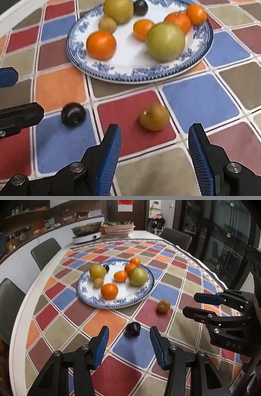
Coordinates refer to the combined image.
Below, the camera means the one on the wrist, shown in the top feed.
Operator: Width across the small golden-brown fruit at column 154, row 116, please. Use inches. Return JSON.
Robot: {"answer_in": 1.2}
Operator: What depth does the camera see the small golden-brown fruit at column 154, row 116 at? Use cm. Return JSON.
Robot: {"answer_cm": 18.1}
